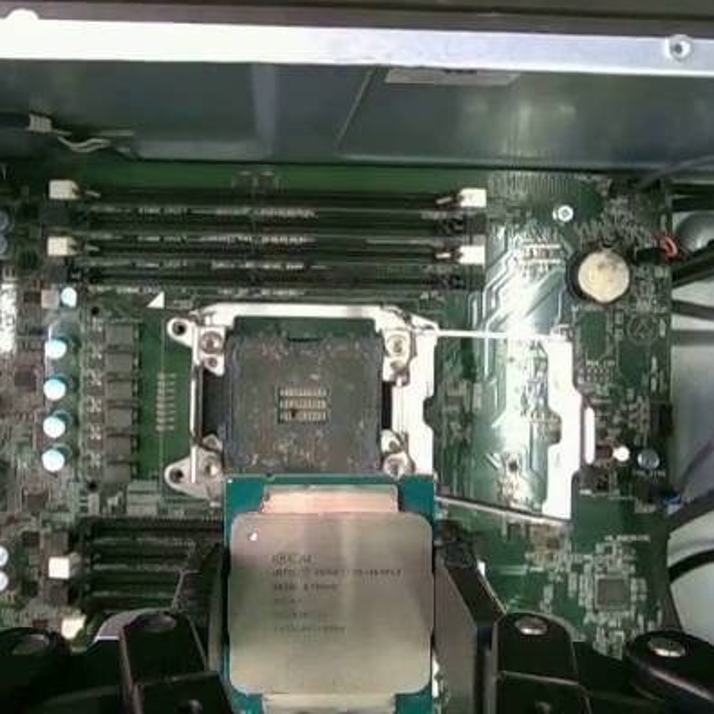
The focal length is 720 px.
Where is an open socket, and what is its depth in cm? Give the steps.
Pixel: (299, 398)
Edge pixels: (191, 401), (424, 404)
Span in the image = √((424 - 191)² + (404 - 401)²) = 233 px
True span ≈ 8.7 cm
Distance from the camera = focal length · true span / span in the image = 720 · 8.7 / 233 = 26.9 cm
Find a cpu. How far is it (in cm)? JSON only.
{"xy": [329, 602], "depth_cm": 15.0}
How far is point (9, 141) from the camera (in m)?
0.248
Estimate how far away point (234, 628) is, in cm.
15.1
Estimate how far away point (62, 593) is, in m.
0.254
